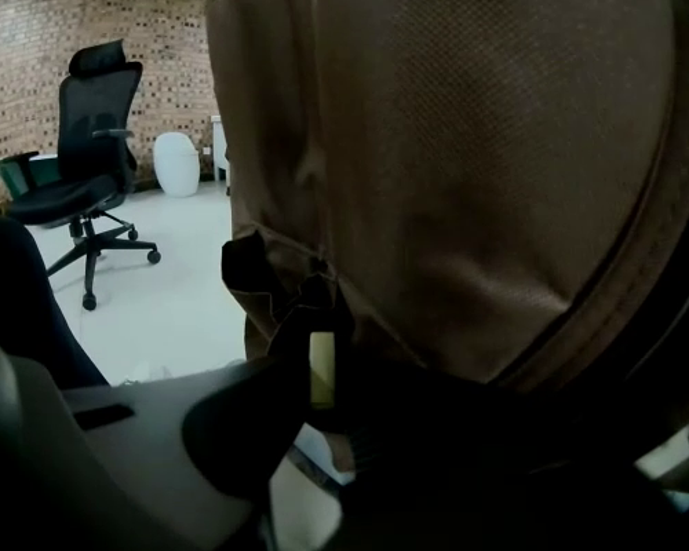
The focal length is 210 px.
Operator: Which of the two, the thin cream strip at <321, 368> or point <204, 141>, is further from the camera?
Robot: point <204, 141>
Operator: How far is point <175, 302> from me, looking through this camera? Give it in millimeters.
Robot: 685 mm
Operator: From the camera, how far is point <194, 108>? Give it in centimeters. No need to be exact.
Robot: 170 cm
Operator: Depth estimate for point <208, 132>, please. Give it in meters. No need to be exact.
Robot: 2.03 m
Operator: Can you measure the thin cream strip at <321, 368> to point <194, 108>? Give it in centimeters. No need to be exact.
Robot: 322 cm
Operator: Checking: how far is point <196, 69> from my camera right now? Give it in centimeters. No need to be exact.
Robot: 141 cm
